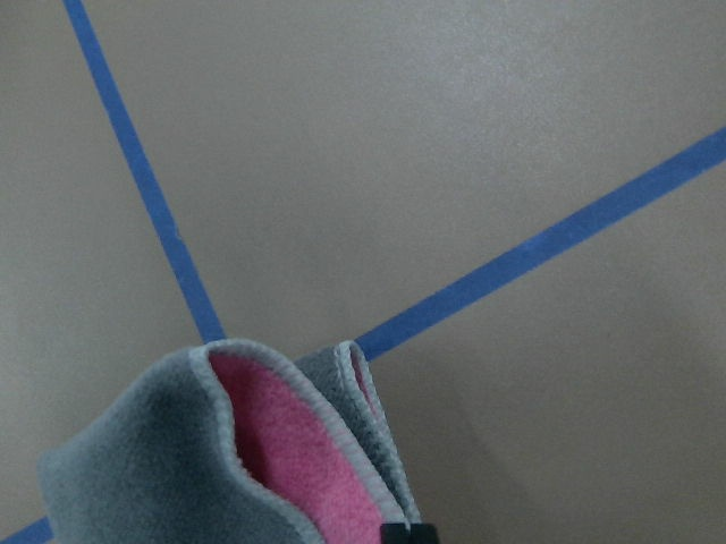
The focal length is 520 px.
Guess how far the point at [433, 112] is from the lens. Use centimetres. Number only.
20.8
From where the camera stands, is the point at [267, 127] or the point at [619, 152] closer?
point at [619, 152]
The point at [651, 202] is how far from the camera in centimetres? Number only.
17.9
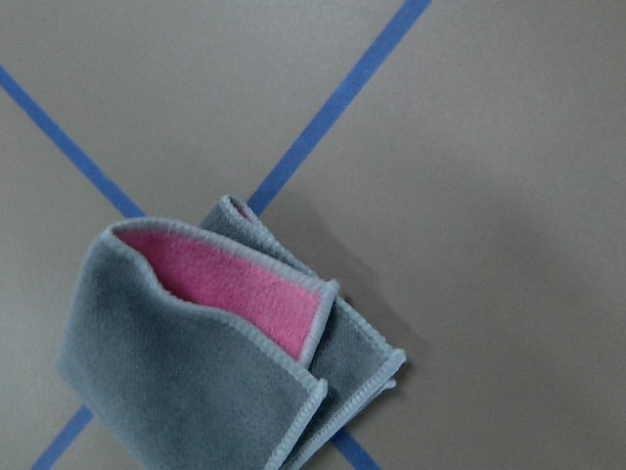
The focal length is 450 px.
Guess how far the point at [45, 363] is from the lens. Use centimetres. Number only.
27.5
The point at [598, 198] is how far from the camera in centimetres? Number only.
18.3
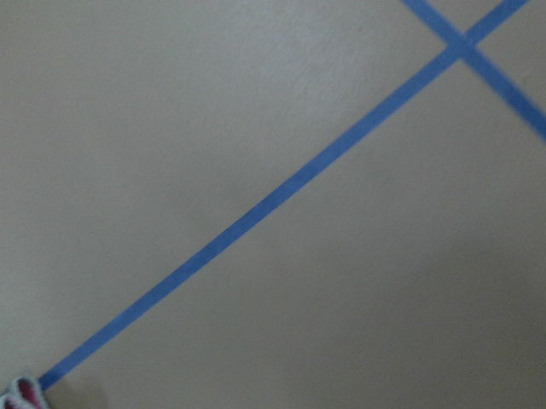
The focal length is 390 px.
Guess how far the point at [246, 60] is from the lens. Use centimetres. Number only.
27.5
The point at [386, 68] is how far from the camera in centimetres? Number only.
24.5
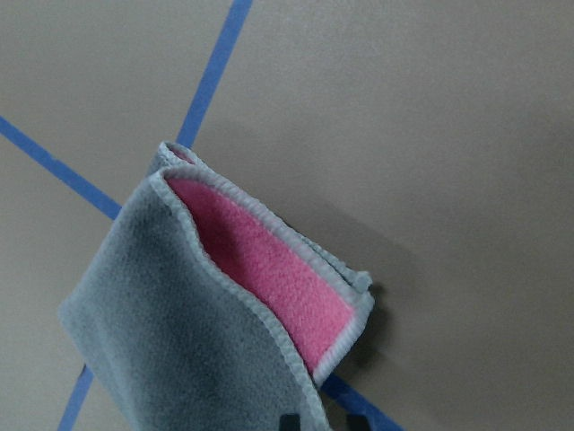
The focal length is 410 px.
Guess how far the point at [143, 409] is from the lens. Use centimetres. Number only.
18.8
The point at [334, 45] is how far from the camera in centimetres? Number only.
17.2
